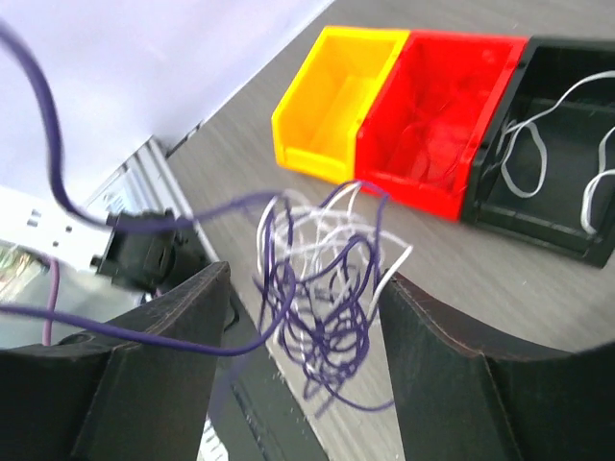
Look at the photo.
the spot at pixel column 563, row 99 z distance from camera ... 14.9 in
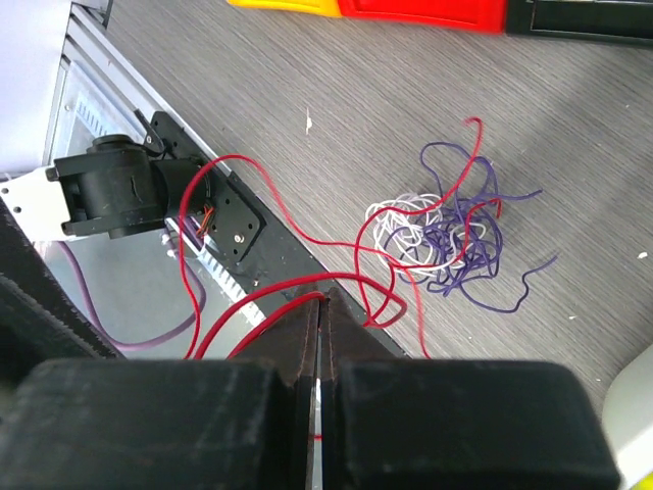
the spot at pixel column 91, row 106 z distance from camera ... 21.4 in
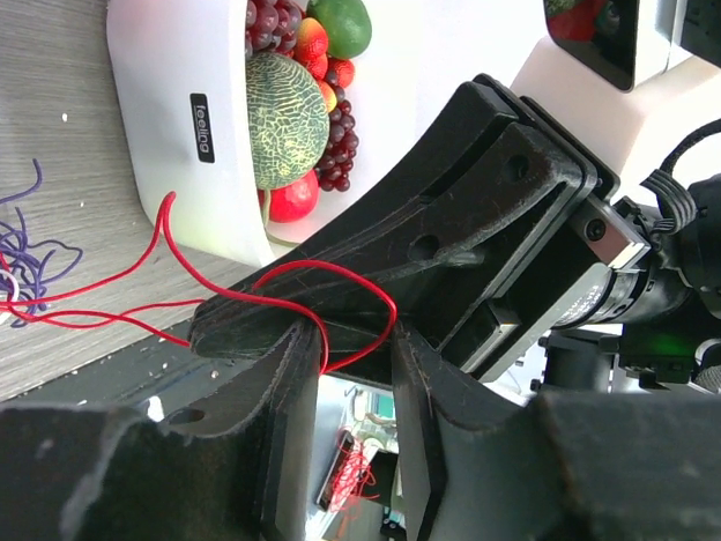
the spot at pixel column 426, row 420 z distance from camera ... 2.5 in
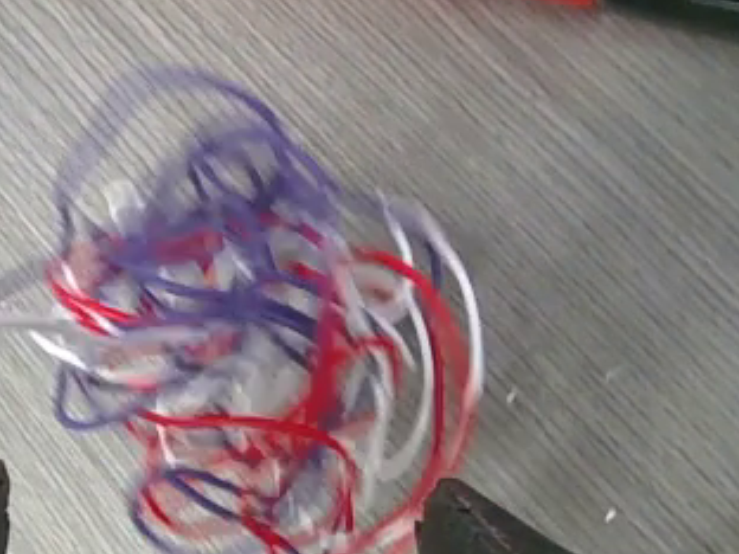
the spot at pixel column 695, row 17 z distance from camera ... 7.5 in
